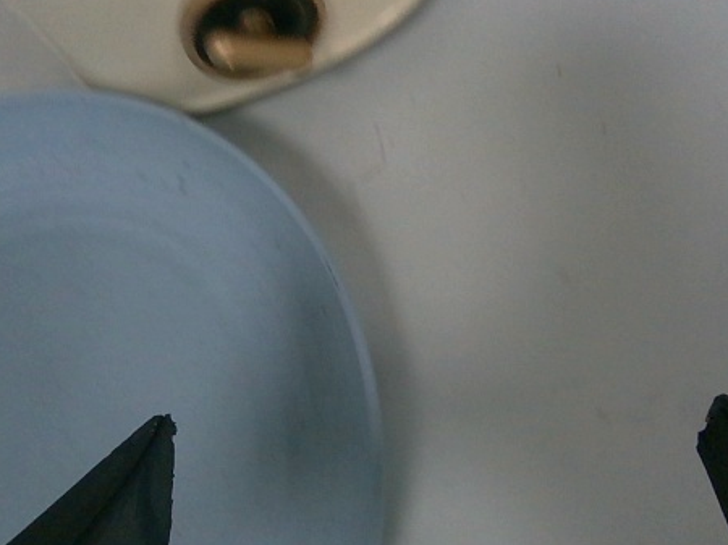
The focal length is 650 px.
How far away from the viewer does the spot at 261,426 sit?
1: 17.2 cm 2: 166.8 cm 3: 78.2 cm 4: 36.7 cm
1
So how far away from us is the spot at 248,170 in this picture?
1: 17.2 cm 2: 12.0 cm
1
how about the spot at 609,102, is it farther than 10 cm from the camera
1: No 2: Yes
2
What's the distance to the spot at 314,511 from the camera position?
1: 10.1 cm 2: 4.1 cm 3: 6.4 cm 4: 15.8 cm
4
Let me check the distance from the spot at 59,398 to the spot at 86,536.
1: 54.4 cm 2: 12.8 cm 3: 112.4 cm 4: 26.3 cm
2
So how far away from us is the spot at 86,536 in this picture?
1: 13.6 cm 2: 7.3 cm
2
